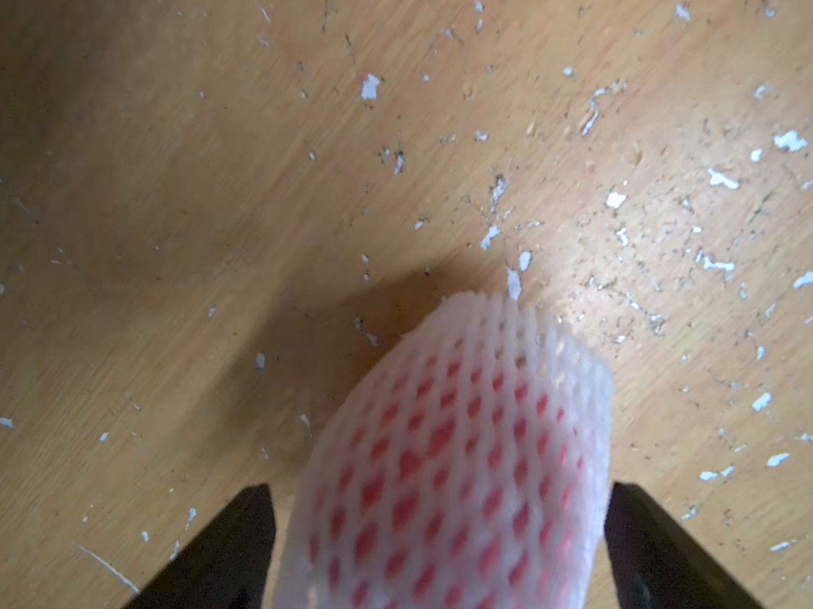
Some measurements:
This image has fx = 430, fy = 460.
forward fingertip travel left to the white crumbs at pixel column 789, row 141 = 8.8 cm
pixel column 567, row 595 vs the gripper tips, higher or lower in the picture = Lower
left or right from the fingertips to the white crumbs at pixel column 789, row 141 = Right
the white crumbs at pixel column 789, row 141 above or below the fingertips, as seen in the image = Above
